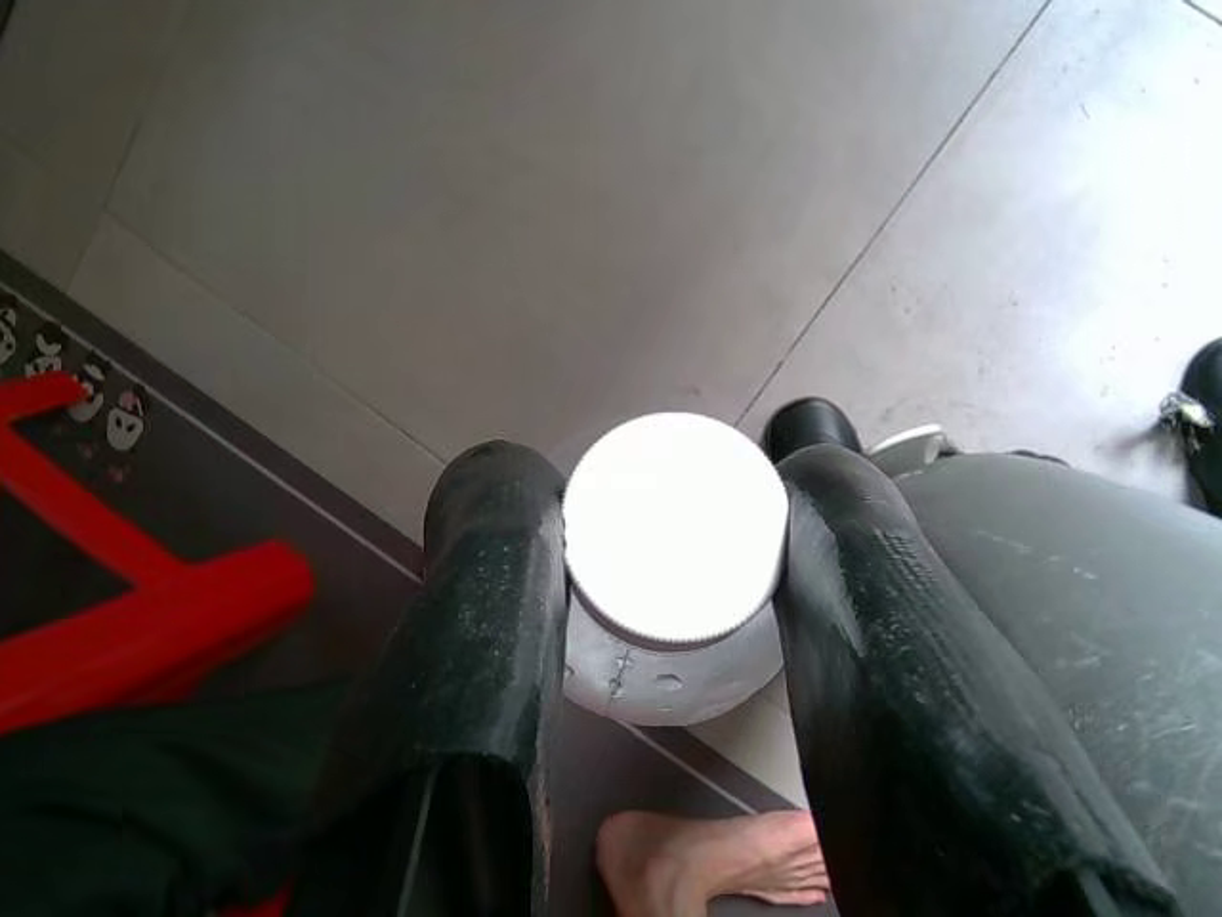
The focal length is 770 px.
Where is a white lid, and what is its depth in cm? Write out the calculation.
Position in the image: (676, 505)
Endpoints: (666, 641), (682, 412)
Span in the image = sqrt((682 - 666)**2 + (641 - 412)**2) = 230 px
Actual span ~ 2.8 cm
Distance from the camera = focal length * actual span / span in the image = 770 * 2.8 / 230 = 9.4 cm
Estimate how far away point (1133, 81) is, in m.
0.538
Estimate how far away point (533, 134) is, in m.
0.622
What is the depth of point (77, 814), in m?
0.266
